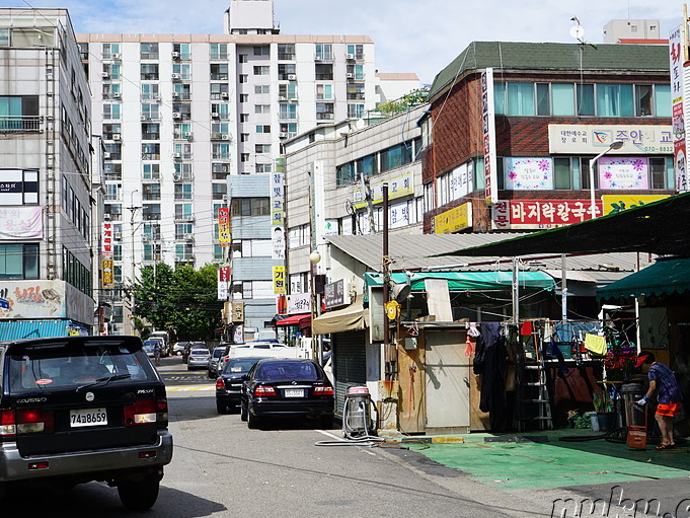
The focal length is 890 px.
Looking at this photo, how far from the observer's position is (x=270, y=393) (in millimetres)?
19336

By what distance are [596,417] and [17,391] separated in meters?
11.9

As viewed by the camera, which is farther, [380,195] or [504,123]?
[380,195]

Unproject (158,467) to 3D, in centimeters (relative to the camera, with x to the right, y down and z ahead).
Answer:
(-193, 216, 920)

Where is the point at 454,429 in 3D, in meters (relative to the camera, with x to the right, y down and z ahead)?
(2.16, 3.35, 17.64)

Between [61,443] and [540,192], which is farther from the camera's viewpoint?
[540,192]

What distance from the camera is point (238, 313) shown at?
73.7 meters

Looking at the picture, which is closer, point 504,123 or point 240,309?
point 504,123

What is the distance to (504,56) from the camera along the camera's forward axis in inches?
1521

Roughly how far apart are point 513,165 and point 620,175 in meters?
5.09

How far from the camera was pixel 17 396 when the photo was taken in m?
8.48

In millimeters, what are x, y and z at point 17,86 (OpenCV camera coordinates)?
(-17056, -8978, 46209)

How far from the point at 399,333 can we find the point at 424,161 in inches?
1143

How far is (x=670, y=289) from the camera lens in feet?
50.7

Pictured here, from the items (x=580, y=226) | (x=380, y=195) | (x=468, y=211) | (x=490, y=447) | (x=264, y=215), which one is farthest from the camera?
(x=264, y=215)

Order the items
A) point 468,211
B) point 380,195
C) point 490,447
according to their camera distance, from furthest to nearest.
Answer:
point 380,195 → point 468,211 → point 490,447

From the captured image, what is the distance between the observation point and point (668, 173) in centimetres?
3990

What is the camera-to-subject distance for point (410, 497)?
1032cm

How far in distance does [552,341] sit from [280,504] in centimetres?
953

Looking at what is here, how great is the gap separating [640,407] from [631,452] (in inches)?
36.6

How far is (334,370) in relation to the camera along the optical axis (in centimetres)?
2341

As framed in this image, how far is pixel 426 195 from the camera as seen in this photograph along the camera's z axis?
46771 millimetres

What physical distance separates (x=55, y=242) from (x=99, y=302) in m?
28.7
